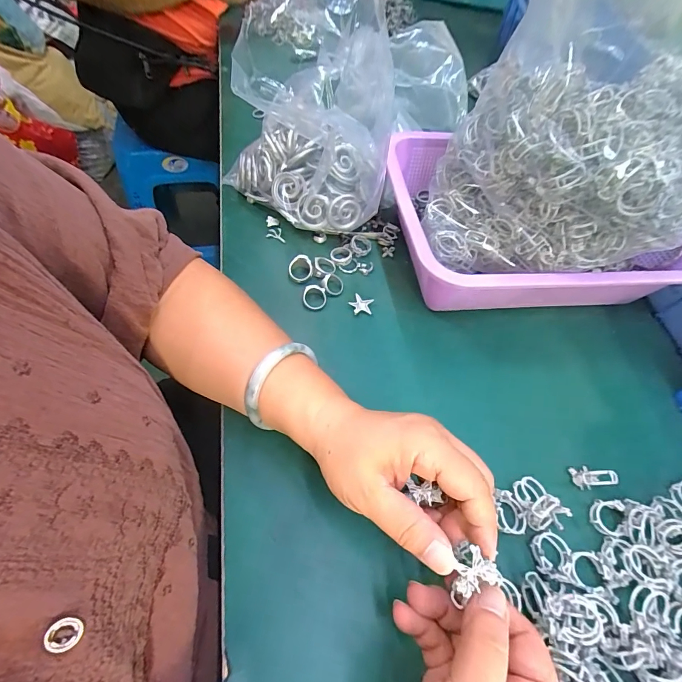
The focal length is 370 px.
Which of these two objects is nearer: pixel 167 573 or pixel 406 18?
pixel 167 573

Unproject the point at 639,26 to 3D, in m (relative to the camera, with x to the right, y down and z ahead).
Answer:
(0.807, -0.850, 0.998)

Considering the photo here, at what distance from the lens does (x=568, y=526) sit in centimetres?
28.7

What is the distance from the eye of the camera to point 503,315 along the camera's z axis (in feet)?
1.273

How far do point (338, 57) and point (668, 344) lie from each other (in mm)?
443

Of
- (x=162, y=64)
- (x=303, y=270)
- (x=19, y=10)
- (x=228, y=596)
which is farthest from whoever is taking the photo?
(x=19, y=10)

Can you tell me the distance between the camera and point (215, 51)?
27.09 inches

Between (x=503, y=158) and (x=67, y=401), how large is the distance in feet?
1.084

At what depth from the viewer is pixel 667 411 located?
1.166 ft

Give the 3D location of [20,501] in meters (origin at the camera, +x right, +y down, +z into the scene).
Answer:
(-0.128, 0.064, 0.147)

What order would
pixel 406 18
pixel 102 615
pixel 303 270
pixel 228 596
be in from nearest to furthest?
pixel 102 615, pixel 228 596, pixel 303 270, pixel 406 18

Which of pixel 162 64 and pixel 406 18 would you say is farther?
pixel 406 18

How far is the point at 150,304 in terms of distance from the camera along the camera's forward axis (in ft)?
0.833

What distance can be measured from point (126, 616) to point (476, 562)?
0.169m

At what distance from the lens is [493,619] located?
0.177 meters

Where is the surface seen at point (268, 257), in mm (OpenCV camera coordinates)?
(-77, -88, 389)

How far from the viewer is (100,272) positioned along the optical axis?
0.754ft

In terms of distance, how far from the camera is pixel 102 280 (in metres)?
0.232

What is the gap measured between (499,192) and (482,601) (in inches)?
11.25

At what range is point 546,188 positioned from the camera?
271 millimetres

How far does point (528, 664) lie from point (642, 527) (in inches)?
6.80

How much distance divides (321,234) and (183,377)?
214mm
